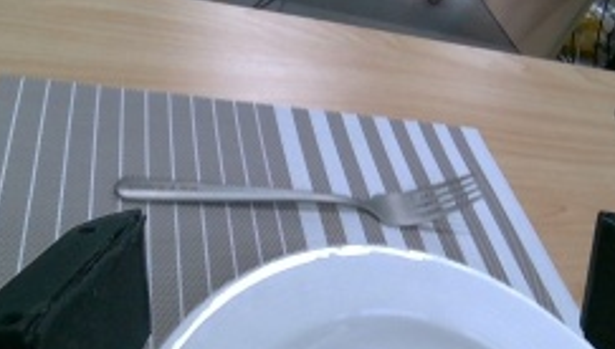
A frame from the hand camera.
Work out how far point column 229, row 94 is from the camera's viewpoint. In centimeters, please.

34.4cm

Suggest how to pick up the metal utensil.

Grip it across the handle

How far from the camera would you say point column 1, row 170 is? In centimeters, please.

25.7cm

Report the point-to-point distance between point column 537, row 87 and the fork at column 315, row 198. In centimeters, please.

27.6cm

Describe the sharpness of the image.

Slightly soft and grainy

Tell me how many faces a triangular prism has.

A triangular prism has five faces.

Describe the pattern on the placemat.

It has thin pale lines on a grey-brown background, with wider white stripes toward the right side.

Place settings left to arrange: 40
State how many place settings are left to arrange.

40 place settings

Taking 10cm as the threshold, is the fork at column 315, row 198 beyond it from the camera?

yes

